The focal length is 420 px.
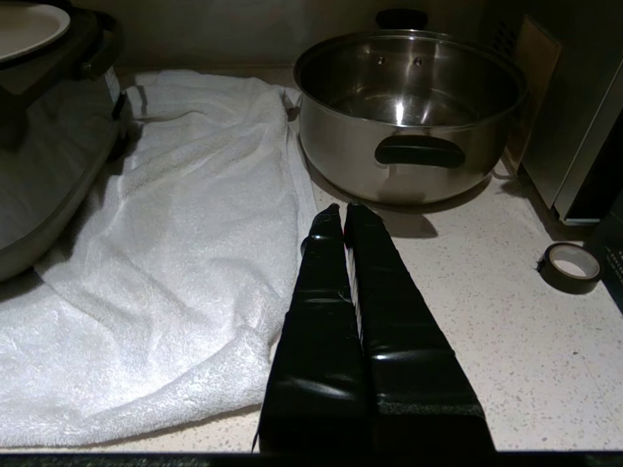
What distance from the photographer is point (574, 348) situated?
337 mm

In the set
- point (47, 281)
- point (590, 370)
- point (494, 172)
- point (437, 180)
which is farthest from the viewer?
point (494, 172)

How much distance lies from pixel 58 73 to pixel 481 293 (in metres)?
0.41

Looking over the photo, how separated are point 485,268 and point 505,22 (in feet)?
1.07

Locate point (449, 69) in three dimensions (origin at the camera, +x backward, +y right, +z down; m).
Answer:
(-0.534, 0.176, -0.208)

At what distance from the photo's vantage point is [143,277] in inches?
14.56

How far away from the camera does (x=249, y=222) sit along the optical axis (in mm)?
429

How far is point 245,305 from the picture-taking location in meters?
0.34

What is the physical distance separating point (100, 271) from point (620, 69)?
1.502 ft

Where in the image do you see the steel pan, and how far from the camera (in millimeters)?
(411, 109), 545 millimeters

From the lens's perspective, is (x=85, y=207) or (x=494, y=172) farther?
(x=494, y=172)

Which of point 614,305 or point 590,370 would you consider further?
point 614,305

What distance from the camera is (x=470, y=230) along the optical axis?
0.43m

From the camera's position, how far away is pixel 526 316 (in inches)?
14.04

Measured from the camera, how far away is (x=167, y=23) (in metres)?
0.62

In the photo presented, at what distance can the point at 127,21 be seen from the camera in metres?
0.63

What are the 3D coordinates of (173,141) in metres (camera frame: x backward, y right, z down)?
(-0.527, -0.172, -0.114)

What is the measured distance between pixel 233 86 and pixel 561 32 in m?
0.41
